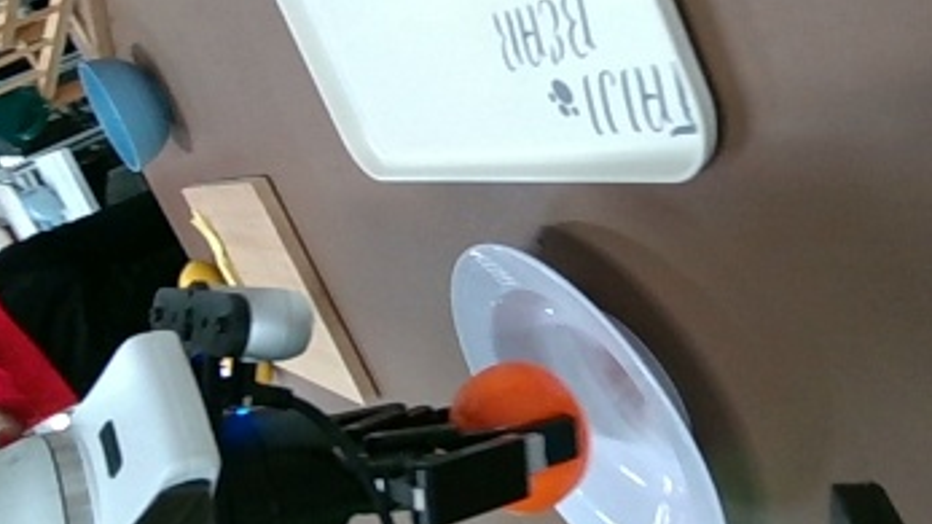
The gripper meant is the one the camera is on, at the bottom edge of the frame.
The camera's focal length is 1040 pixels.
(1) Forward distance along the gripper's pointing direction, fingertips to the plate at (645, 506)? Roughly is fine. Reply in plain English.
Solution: The axial distance from the jaws to the plate at (645, 506) is 38 cm.
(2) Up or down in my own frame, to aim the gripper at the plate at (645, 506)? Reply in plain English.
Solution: In the gripper's frame, pointing straight at the plate at (645, 506) requires the gripper to move down.
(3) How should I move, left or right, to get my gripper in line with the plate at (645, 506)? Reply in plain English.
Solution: Horizontally, the plate at (645, 506) is offset from the gripper to the right.
